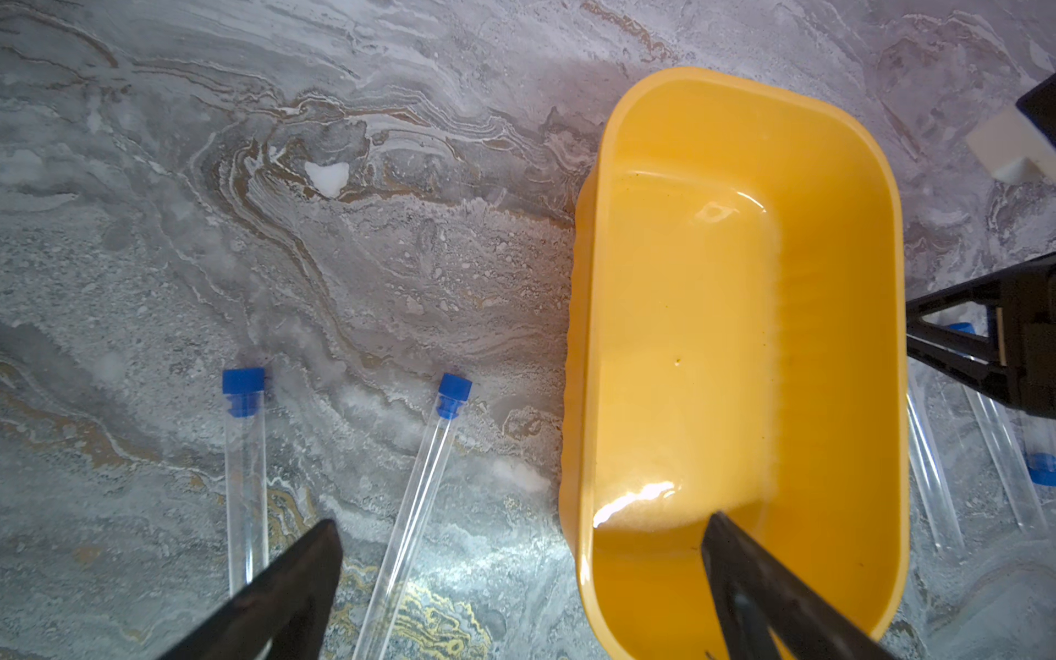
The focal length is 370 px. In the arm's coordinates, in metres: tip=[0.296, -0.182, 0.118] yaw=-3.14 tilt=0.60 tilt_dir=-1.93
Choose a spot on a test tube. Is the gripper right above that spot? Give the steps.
Test tube: pixel (452, 395)
Spot straight below the gripper: (477, 444)
Gap right in the picture ≈ -0.014 m
Gap up in the picture ≈ 0.026 m
Picture right, in the arm's axes = (cos(yaw), sin(yaw)) = (cos(-3.14), sin(-3.14)) = (-1.000, -0.002)
Picture up, in the arm's axes = (-sin(yaw), cos(yaw)) = (0.002, -1.000)
Move = gap right × picture right + gap up × picture up = -0.014 × (-1.000, -0.002) + 0.026 × (0.002, -1.000) = (0.014, -0.026) m
Target = tip + move = (0.296, -0.182) + (0.014, -0.026) = (0.310, -0.208) m
Length of the move = √(0.014² + (-0.026)²) = 0.030 m
Lined up (within 0.02 m)? 0.030 ≥ 0.02, so no
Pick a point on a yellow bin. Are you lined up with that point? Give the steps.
Yellow bin: pixel (735, 386)
Spot straight below the gripper: (477, 444)
Gap right in the picture ≈ 0.160 m
Gap up in the picture ≈ 0.026 m
Picture right, in the arm's axes = (cos(yaw), sin(yaw)) = (cos(-3.14), sin(-3.14)) = (-1.000, -0.002)
Picture up, in the arm's axes = (-sin(yaw), cos(yaw)) = (0.002, -1.000)
Move = gap right × picture right + gap up × picture up = 0.160 × (-1.000, -0.002) + 0.026 × (0.002, -1.000) = (-0.160, -0.026) m
Target = tip + move = (0.296, -0.182) + (-0.160, -0.026) = (0.136, -0.208) m
Length of the move = √((-0.160)² + (-0.026)²) = 0.162 m
Lined up (within 0.02 m)? 0.162 ≥ 0.02, so no
